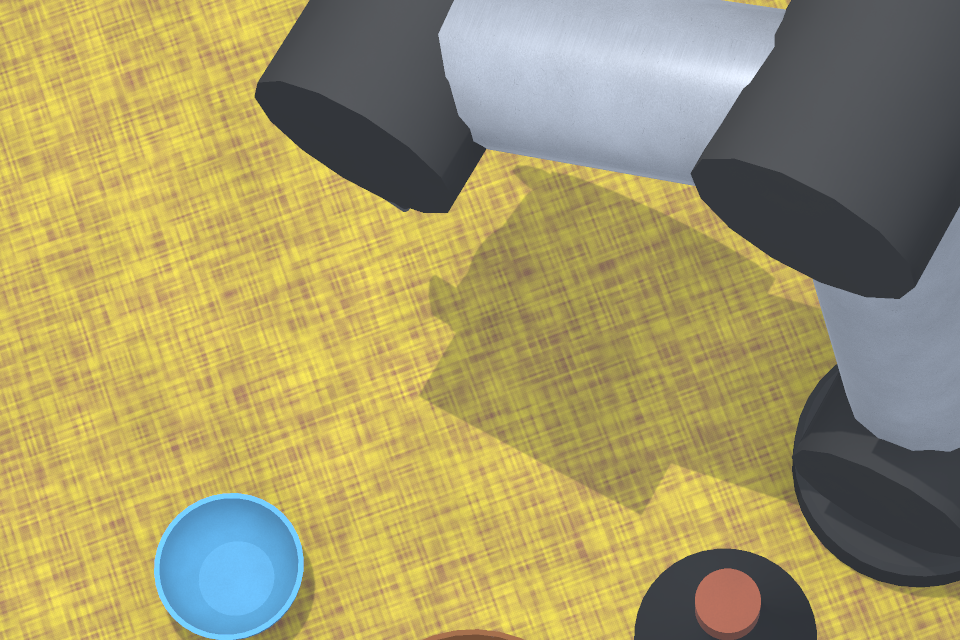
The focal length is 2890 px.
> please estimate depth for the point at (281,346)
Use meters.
about 1.70 m
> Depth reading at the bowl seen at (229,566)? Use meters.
about 1.65 m
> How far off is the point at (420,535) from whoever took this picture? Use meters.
about 1.66 m
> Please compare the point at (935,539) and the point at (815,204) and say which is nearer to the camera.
the point at (815,204)
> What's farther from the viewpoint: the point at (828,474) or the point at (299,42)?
the point at (828,474)
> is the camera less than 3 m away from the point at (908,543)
yes
